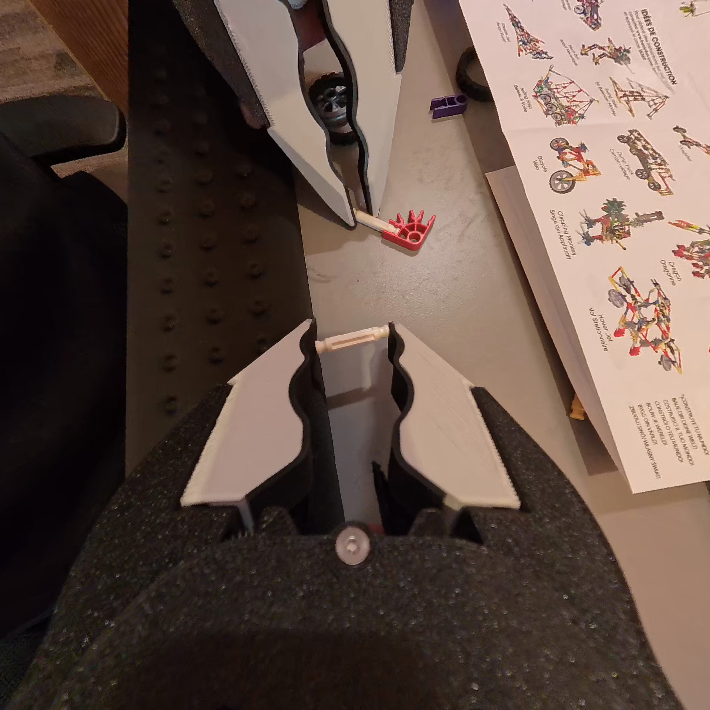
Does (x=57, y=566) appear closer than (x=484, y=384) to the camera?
No

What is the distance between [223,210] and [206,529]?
0.553ft

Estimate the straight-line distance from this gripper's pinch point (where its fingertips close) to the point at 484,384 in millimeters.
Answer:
76

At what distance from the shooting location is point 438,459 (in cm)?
7.1

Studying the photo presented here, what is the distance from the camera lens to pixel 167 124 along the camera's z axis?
0.18m

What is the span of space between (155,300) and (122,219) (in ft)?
0.56

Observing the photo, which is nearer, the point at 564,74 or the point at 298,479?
the point at 298,479

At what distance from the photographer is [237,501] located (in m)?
0.06

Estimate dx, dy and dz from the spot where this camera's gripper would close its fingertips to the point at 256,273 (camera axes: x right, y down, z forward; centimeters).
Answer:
(-5.4, -2.9, 0.8)

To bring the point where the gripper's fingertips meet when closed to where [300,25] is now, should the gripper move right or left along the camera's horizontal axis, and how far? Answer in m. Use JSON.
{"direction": "left", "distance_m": 0.028}

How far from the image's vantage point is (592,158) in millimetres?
161

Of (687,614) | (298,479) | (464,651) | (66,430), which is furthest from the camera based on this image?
(66,430)

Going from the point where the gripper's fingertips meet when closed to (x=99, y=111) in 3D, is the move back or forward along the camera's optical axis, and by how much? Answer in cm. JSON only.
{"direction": "forward", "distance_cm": 21.6}

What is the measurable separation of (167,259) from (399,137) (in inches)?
6.52

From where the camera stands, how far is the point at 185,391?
0.15 m

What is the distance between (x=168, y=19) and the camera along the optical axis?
206 millimetres

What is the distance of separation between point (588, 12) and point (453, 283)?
213 mm

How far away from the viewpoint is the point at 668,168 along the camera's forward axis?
0.16 meters

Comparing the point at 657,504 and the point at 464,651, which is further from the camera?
the point at 657,504

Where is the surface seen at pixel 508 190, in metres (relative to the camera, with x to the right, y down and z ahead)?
(0.094, -0.101, 0.183)

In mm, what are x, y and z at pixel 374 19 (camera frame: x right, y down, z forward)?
(8, -136, 121)

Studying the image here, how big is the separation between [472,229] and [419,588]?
0.18 m

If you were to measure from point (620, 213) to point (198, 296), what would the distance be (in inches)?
8.78

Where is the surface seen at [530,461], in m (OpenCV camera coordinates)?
(0.042, 0.025, 0.071)

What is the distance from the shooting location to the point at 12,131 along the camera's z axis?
35.6 centimetres

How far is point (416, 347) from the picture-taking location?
0.370ft

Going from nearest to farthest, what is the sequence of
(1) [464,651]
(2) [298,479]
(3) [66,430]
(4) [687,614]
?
(1) [464,651], (2) [298,479], (4) [687,614], (3) [66,430]
